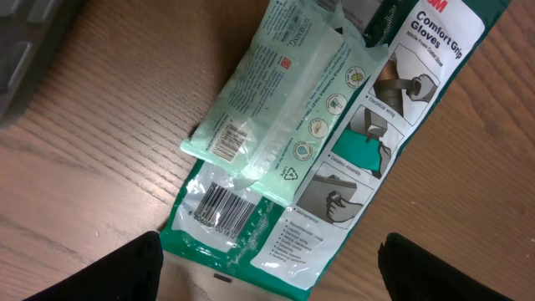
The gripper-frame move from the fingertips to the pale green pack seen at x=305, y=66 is 2.1 centimetres to the right, 4.7 centimetres up and 9.0 centimetres forward.
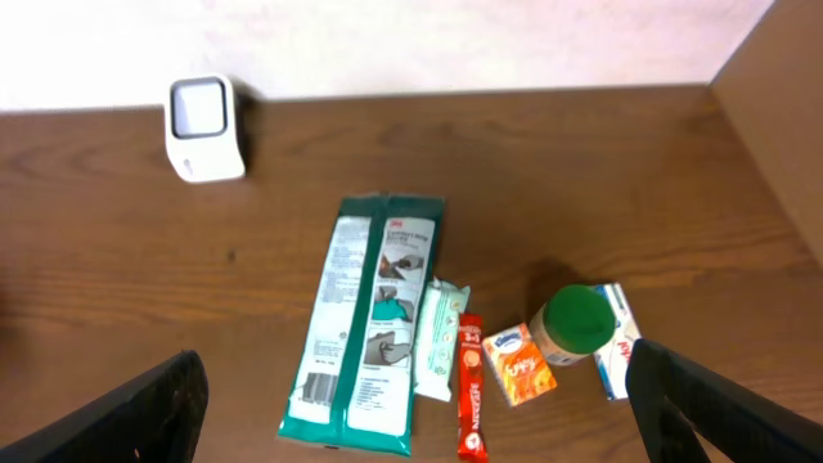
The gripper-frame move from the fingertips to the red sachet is 6.2 centimetres to the right, 28.4 centimetres down and 23.1 centimetres forward.
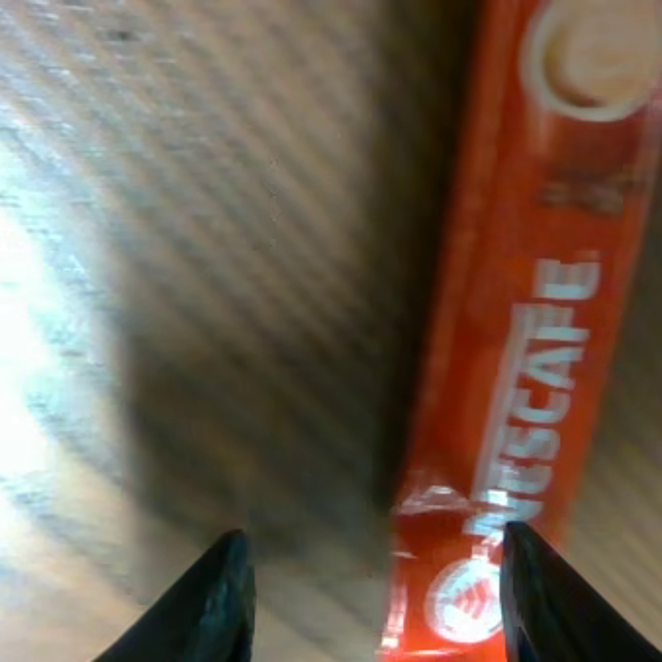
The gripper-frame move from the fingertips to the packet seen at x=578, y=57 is 2.6 centimetres to the right, 7.1 centimetres up and 1.3 centimetres forward.
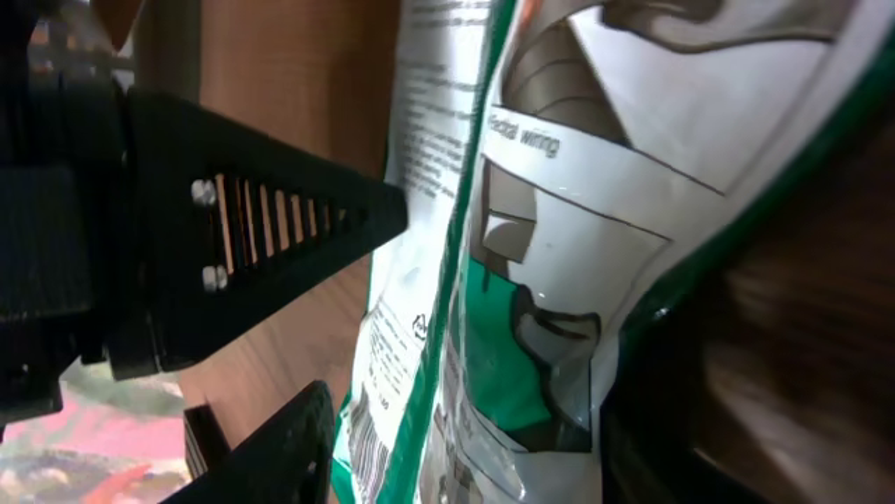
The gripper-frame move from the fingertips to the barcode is 2.5 centimetres to the left, 5.4 centimetres down and 3.9 centimetres forward.
